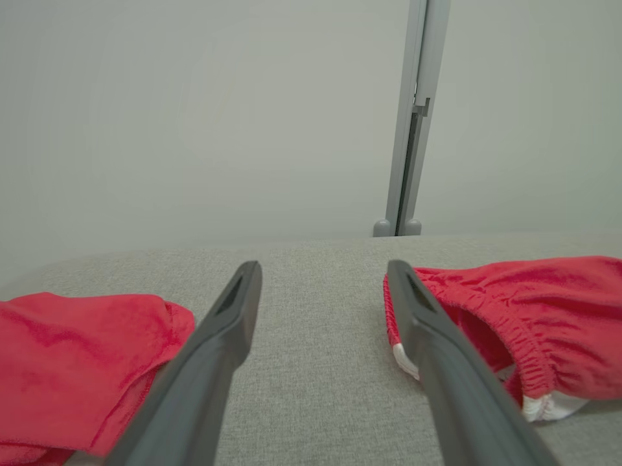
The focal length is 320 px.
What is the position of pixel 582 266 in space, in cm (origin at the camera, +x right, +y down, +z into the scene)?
(17.3, 2.1, 18.7)

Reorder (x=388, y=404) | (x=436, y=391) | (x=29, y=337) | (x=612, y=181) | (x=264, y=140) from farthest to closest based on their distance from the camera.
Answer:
(x=612, y=181) → (x=264, y=140) → (x=29, y=337) → (x=388, y=404) → (x=436, y=391)

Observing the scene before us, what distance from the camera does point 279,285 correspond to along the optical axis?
0.312m

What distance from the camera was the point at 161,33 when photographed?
555 millimetres

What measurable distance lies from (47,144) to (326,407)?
723mm

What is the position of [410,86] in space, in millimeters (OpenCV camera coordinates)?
(193, -284, 611)

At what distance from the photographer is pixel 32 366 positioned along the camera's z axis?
0.623 ft

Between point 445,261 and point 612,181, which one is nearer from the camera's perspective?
point 445,261

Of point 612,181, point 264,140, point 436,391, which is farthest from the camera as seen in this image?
point 612,181

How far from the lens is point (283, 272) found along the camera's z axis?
1.095 ft

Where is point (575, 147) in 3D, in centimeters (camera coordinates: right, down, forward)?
(59.1, -19.2, 66.8)

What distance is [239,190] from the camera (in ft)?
2.260

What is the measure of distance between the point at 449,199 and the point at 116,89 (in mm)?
703

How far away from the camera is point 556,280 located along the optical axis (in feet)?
0.611

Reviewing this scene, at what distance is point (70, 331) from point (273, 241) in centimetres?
53.8

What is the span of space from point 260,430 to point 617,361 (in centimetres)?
20.4

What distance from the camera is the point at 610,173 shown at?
0.696 metres

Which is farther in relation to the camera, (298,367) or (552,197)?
(552,197)

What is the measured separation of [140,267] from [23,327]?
5.94 inches

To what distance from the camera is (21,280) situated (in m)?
0.368

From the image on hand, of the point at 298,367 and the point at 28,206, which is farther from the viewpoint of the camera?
the point at 28,206

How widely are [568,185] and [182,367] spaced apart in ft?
3.009

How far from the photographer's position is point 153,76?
0.583 meters
